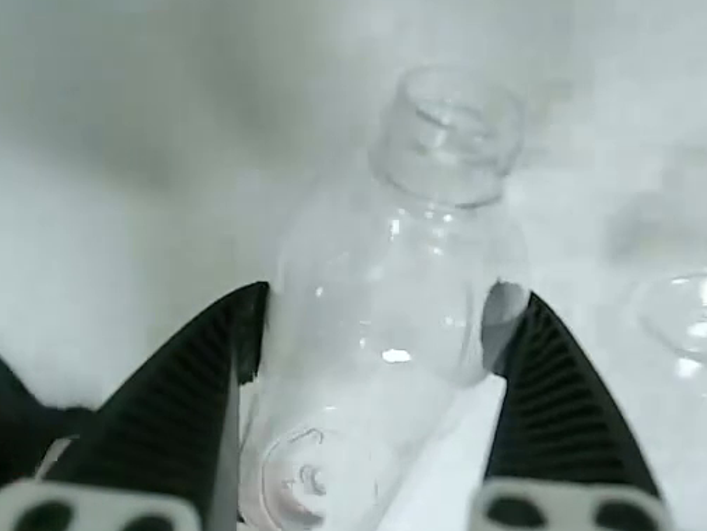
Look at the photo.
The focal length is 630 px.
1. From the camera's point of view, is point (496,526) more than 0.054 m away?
yes
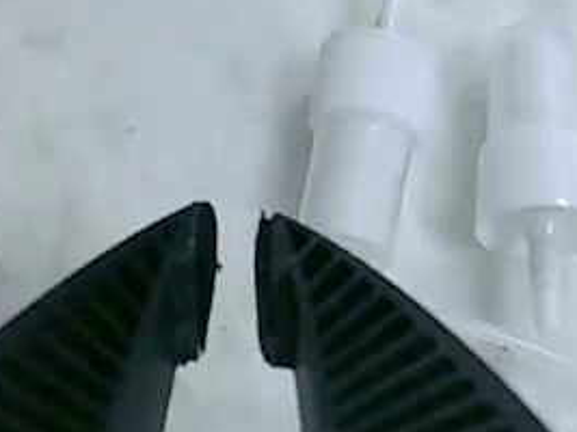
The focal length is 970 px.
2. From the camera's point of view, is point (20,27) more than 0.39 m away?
no
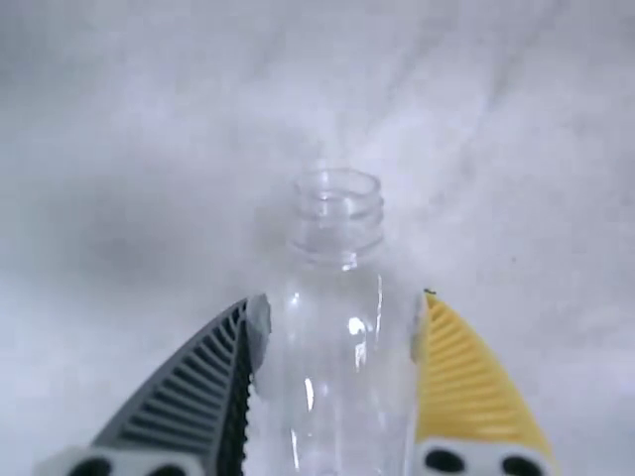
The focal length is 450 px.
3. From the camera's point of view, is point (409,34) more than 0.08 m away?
yes
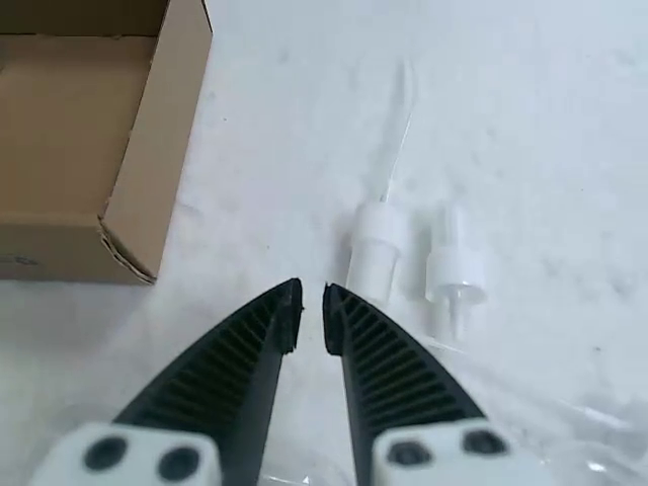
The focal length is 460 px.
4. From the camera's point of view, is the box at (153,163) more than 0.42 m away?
no
